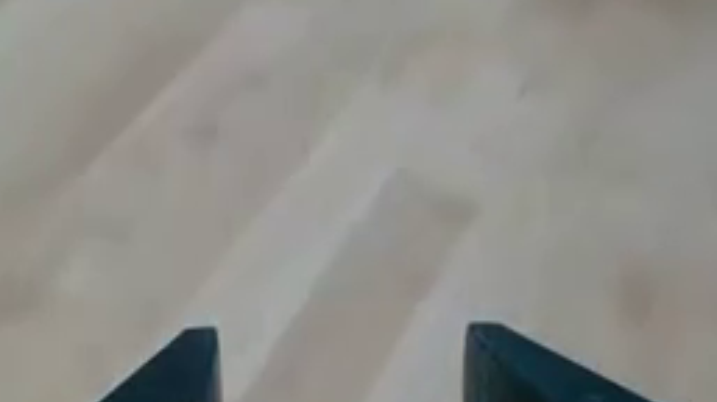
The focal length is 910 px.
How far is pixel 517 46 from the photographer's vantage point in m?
0.557

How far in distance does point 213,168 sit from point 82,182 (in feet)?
0.230

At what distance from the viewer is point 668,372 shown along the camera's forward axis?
1.399ft

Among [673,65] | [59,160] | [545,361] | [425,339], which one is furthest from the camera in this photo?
[673,65]

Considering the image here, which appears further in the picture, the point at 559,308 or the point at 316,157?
the point at 316,157

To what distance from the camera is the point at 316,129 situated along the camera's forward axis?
0.504 meters

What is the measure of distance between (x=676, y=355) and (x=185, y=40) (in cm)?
32.0

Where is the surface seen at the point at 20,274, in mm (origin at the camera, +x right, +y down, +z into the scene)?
(-166, 36, 429)

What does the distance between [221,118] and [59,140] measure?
91mm

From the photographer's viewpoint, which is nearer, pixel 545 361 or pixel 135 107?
pixel 545 361

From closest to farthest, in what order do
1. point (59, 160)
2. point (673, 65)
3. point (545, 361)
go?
point (545, 361)
point (59, 160)
point (673, 65)

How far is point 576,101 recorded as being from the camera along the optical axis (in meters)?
0.531

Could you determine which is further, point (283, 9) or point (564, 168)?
point (283, 9)

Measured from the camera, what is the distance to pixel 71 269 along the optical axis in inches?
17.07

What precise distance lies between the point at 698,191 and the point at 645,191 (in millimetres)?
28

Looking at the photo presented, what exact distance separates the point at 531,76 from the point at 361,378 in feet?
0.731

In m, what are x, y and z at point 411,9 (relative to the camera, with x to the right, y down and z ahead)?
(0.031, -0.120, 0.572)

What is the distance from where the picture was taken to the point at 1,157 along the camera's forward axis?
0.473 m

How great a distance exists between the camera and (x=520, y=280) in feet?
1.479

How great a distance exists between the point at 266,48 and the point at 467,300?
202 mm

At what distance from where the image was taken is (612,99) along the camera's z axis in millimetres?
533

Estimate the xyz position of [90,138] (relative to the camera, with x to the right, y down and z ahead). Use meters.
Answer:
(-0.149, -0.035, 0.487)

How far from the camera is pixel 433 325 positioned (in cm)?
43.2
